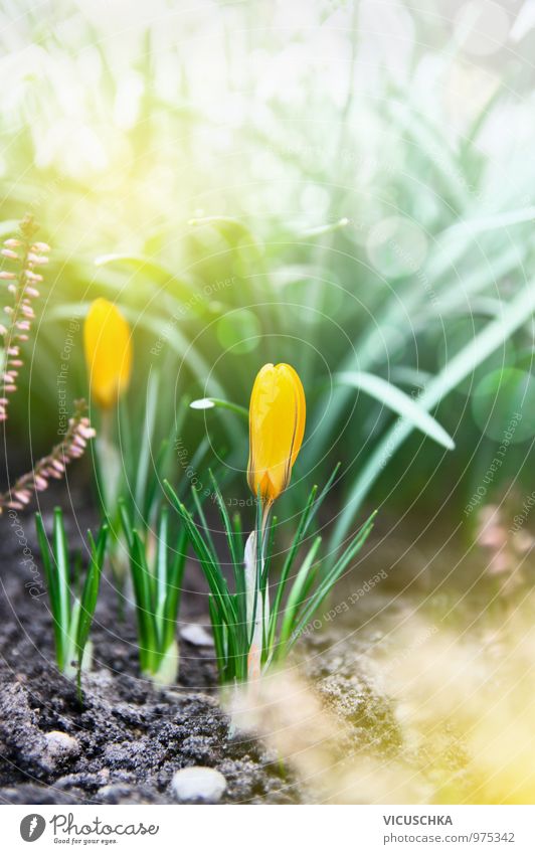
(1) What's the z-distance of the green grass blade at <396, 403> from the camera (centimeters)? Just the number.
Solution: 25.2
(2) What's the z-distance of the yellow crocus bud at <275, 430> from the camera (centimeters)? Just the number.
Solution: 21.0
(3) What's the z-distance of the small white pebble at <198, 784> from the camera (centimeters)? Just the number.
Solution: 22.2
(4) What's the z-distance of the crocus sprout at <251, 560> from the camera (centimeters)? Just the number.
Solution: 22.1
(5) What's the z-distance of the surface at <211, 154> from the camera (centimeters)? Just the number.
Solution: 26.8
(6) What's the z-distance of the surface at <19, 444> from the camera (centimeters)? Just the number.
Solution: 28.7
